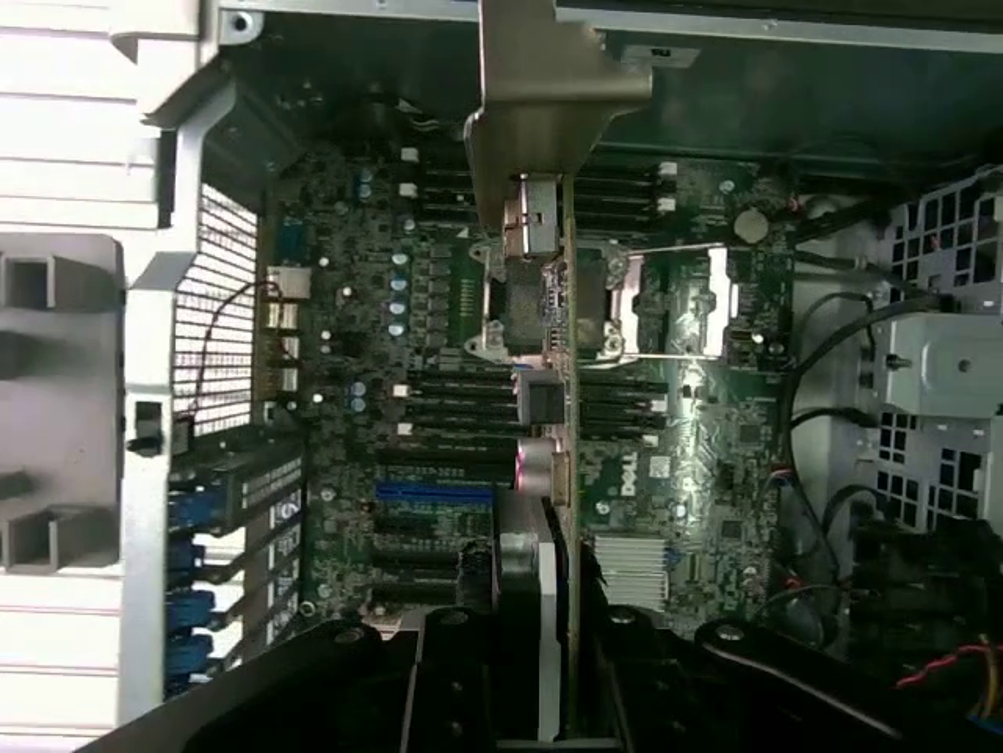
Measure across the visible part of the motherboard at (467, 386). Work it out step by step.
True size ≈ 29.3 cm
Edge pixels: (277, 382), (777, 393)
Size in the image = √((777 − 277)² + (393 − 382)²) = 500 px
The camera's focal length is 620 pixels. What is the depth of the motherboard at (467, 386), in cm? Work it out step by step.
Distance = focal length × true size ÷ size in the image = 620 × 29.3 ÷ 500 = 36.3 cm
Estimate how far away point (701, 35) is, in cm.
21.9
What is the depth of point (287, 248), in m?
0.355
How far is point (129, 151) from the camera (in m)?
0.381
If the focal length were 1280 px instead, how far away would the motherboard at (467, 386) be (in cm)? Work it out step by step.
Distance = focal length × true size ÷ size in the image = 1280 × 29.3 ÷ 500 = 75.0 cm
